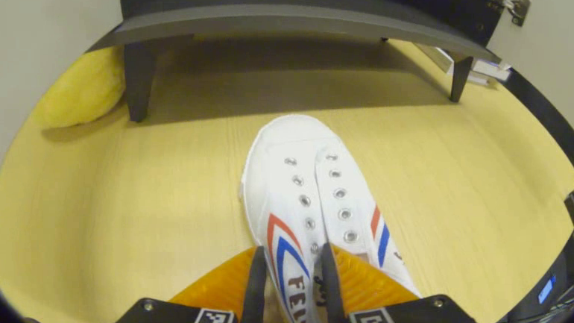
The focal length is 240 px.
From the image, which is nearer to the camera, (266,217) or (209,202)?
(266,217)

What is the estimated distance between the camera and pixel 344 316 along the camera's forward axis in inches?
2.88

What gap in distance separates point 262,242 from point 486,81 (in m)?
0.633

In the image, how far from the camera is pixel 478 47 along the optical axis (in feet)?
0.715

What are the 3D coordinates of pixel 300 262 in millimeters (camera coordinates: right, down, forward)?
(8, 68, 130)

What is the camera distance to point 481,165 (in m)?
0.245

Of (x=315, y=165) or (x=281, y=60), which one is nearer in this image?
(x=315, y=165)

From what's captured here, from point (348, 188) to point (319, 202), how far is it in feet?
0.080

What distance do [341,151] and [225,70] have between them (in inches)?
8.86

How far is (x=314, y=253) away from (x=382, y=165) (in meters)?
0.135

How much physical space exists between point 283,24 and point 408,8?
0.326 m

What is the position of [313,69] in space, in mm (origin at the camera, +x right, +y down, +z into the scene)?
(39, -154, 328)

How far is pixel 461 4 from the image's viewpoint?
23.3 cm

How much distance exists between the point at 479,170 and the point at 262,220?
0.934ft

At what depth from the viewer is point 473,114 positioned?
31.9 centimetres

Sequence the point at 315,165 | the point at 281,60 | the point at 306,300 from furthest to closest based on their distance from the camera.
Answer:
the point at 281,60 > the point at 315,165 > the point at 306,300

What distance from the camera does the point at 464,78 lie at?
0.296 metres

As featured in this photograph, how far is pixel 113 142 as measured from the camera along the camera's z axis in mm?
213

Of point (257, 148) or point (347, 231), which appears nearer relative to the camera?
point (347, 231)

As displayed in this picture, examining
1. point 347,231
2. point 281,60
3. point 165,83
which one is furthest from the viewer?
point 281,60

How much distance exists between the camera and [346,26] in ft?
0.531

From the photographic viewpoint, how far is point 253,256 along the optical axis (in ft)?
0.437

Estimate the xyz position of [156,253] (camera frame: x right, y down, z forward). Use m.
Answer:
(-0.102, 0.085, 0.156)
